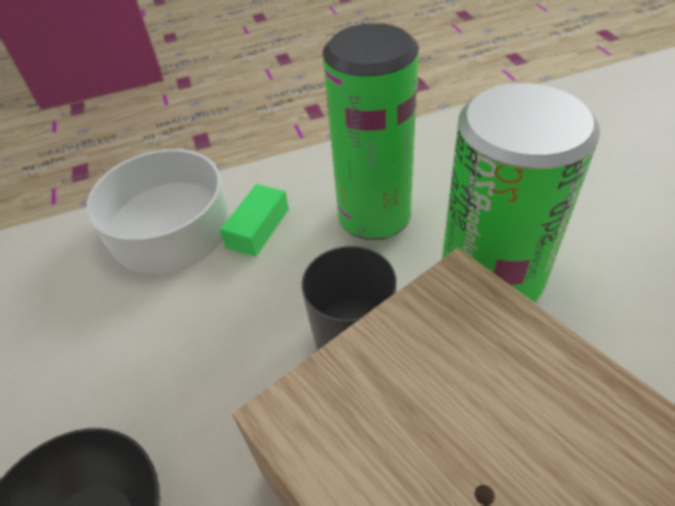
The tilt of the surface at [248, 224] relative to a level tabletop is 0°.
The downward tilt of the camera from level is 48°.
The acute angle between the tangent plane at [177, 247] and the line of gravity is 2°.
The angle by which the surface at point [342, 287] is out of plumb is 2°.
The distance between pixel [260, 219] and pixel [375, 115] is 0.117 metres.
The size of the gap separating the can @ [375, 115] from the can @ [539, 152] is 0.035 metres.
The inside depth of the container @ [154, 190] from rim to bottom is 0.030 metres.
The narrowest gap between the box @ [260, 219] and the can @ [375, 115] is 0.038 metres.
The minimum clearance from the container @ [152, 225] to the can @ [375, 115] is 0.079 metres.
